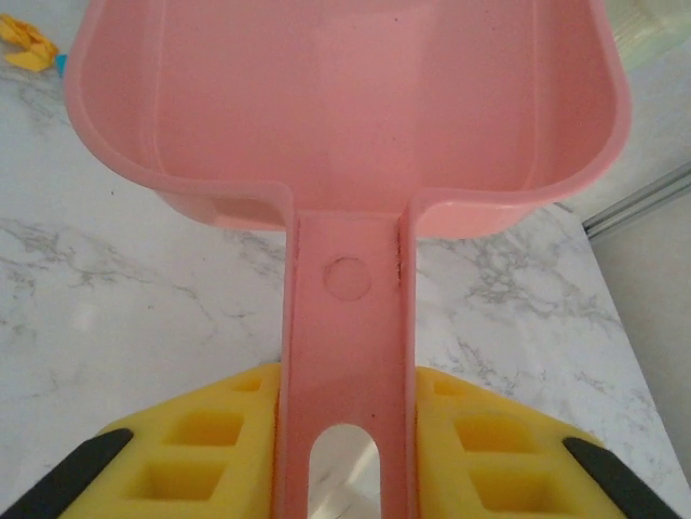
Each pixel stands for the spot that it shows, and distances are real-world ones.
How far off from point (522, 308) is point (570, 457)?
531 millimetres

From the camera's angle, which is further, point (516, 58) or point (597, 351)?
point (597, 351)

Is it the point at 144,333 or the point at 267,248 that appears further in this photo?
the point at 267,248

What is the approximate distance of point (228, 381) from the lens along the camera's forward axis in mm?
83

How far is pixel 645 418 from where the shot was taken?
23.39 inches

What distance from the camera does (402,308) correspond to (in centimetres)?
8.7

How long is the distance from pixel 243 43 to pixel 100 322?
21.2 centimetres

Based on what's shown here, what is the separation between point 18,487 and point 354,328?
0.232 metres

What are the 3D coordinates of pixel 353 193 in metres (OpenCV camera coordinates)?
(0.003, -0.019, 0.127)

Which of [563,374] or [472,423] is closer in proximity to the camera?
[472,423]

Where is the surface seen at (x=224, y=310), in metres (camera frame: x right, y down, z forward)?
(-0.091, 0.040, 0.319)

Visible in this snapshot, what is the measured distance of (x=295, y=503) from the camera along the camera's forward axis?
2.95 inches

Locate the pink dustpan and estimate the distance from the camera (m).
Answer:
(346, 108), 0.132 m

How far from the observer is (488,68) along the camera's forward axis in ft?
0.441

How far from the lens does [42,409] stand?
0.231 metres

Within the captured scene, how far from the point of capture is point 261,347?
0.322 metres

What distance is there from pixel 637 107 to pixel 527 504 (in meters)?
0.737

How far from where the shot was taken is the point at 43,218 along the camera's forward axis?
10.94 inches
